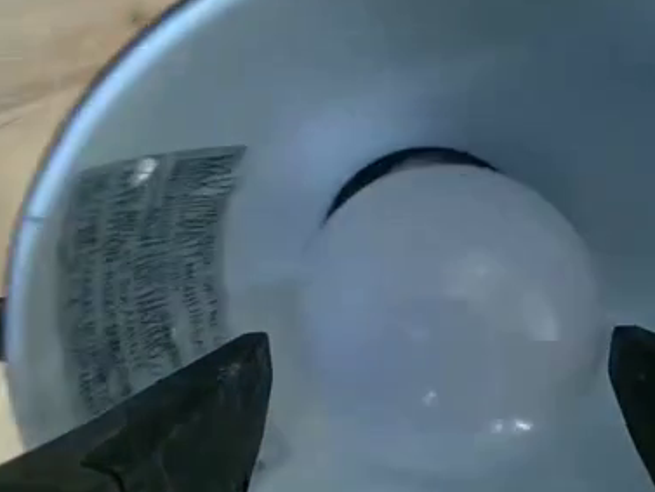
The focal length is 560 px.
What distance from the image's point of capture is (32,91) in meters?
0.368

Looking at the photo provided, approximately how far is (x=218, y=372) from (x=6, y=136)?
12.87 inches

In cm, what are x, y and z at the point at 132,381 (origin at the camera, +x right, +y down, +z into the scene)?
(-3.8, 2.7, 11.6)

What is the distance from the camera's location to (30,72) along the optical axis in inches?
14.46

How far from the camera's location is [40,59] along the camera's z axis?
1.222ft

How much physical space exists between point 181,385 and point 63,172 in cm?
3.7

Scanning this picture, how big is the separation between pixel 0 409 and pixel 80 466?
0.335 meters

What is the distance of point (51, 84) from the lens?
0.378 meters

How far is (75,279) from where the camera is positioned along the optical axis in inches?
4.04

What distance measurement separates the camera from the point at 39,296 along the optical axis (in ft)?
0.316

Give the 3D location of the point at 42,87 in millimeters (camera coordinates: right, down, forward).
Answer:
(-175, -98, 373)

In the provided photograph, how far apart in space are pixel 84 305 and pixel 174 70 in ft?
0.148

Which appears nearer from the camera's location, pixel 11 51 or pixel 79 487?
pixel 79 487

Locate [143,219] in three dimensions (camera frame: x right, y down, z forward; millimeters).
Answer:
(-34, -5, 111)

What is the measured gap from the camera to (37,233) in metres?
0.093

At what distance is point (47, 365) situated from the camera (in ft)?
0.326

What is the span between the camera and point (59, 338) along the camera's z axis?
10.1 centimetres

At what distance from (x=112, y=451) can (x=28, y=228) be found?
0.043 m

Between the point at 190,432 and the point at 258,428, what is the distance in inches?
1.06
